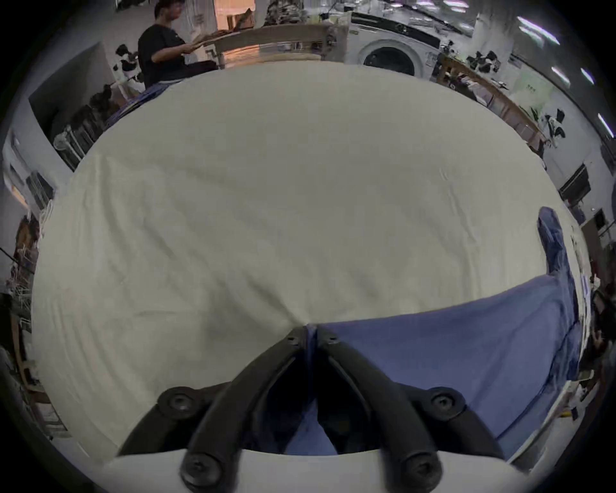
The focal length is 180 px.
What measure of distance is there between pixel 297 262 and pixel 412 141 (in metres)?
0.237

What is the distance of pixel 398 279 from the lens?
13.6cm

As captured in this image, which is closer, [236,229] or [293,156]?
[236,229]

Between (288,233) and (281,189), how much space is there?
47 mm

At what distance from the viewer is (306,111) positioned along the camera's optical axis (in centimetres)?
22.4

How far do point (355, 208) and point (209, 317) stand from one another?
0.155 meters

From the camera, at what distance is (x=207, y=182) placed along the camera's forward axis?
0.165m

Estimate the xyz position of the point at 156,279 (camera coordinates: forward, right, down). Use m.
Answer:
(0.131, -0.141, 0.030)

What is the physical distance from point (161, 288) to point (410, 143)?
0.342 metres

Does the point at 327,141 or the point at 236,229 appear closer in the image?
the point at 236,229

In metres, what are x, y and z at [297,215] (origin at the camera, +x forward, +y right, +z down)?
(0.153, -0.009, -0.027)

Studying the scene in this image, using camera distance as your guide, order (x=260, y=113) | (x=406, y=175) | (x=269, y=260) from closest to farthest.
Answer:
(x=269, y=260) → (x=406, y=175) → (x=260, y=113)

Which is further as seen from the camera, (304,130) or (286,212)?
(304,130)

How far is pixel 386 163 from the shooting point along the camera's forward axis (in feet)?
0.601

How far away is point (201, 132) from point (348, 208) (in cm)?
24.0

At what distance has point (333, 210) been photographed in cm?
15.6

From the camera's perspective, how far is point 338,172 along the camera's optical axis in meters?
0.173

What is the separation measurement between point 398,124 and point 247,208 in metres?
0.265

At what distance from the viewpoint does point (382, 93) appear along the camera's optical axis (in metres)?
0.279

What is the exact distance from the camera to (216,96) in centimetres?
25.5

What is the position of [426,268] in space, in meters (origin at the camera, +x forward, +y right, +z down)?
(0.139, 0.104, 0.019)

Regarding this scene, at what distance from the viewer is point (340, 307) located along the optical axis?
0.429 ft

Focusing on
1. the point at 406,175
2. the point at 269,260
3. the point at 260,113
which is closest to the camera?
the point at 269,260
